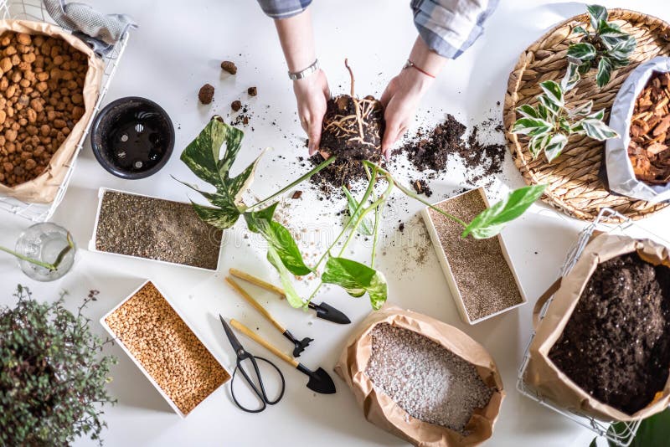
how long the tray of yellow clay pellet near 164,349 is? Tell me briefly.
Approximately 24 centimeters.
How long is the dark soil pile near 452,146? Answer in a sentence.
It's about 20 centimeters long.
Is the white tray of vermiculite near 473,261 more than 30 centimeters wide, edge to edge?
no
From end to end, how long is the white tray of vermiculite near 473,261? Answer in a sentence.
It's 24 centimeters long.
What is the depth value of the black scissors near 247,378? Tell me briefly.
Depth: 135 centimeters.
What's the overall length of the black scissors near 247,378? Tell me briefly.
About 20 centimeters.
